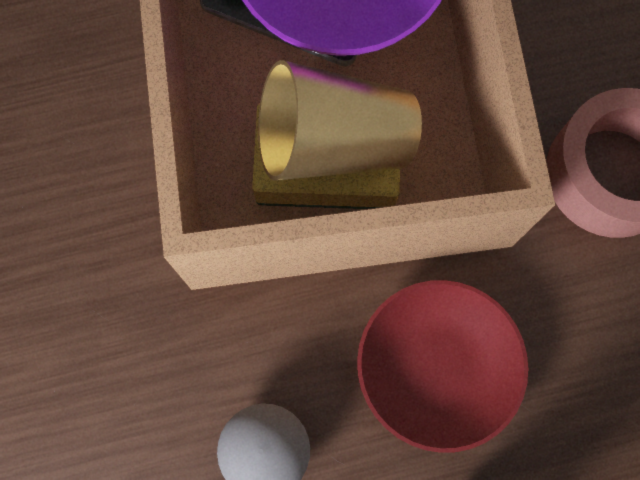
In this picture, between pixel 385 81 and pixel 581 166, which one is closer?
pixel 581 166

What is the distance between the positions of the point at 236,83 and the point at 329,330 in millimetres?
223

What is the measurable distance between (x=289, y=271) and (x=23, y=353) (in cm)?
21.7

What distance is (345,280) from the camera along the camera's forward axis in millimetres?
638

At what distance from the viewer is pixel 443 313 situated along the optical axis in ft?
2.047

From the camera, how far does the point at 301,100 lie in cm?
52.0

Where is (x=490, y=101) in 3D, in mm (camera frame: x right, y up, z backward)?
(129, 105, -603)

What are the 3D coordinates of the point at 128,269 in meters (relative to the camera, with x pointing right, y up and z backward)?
(-0.153, -0.024, -0.640)

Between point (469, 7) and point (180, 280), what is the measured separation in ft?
1.031

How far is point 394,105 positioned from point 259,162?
119mm

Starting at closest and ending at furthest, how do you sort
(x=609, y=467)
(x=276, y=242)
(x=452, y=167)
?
1. (x=276, y=242)
2. (x=609, y=467)
3. (x=452, y=167)

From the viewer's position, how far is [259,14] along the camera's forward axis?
0.568 m

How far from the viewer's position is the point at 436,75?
0.678 m

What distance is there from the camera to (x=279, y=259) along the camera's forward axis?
574mm

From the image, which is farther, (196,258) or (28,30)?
(28,30)

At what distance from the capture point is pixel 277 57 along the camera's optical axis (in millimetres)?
681

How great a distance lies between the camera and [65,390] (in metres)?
0.616

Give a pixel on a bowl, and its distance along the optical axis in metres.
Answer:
(442, 366), 0.618 metres

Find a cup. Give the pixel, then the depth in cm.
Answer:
(333, 124), 53.2 cm
